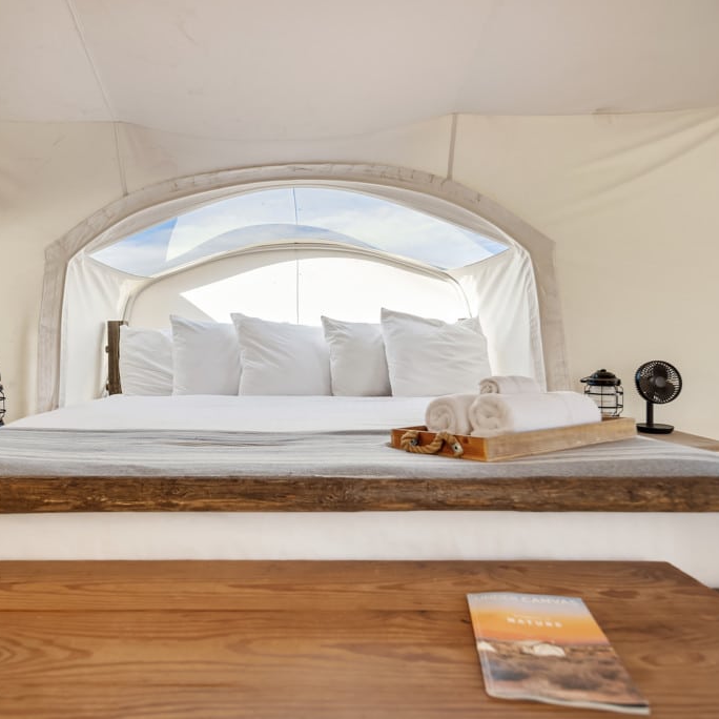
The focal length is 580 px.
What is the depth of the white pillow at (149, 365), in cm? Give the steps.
Endpoints: (145, 328), (145, 396)
True size ≈ 36.9 cm
Size in the image = 396 - 328 = 68 px
Depth = focal length × true size / size in the image = 580 × 36.9 / 68 = 314.7 cm
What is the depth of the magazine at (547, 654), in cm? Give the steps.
Endpoints: (468, 594), (648, 713)
True size ≈ 28.6 cm
Size in the image = √((648 - 468)² + (713 - 594)²) = 216 px
Depth = focal length × true size / size in the image = 580 × 28.6 / 216 = 76.8 cm
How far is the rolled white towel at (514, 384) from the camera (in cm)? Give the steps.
Endpoints: (478, 384), (540, 385)
True size ≈ 16.3 cm
Size in the image = √((540 - 478)² + (385 - 384)²) = 62 px
Depth = focal length × true size / size in the image = 580 × 16.3 / 62 = 152.5 cm
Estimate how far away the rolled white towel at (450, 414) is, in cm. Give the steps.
Endpoints: (427, 430), (476, 395)
True size ≈ 14.8 cm
Size in the image = √((476 - 427)² + (430 - 395)²) = 60 px
Depth = focal length × true size / size in the image = 580 × 14.8 / 60 = 143.1 cm
